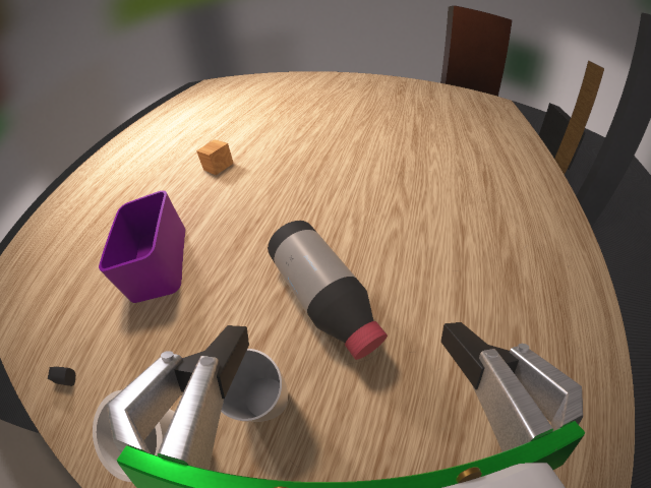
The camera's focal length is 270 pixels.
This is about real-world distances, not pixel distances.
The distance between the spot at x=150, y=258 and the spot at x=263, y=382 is 15.0 cm.
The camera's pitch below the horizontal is 49 deg.
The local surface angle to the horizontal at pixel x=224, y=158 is 90 deg.
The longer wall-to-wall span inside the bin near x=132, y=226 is 10.2 cm.
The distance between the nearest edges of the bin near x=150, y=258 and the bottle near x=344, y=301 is 10.5 cm.
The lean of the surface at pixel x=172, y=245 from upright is 0 deg.
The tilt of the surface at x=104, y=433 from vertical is 3 deg.
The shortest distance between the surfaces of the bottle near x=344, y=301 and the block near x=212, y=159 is 21.7 cm.
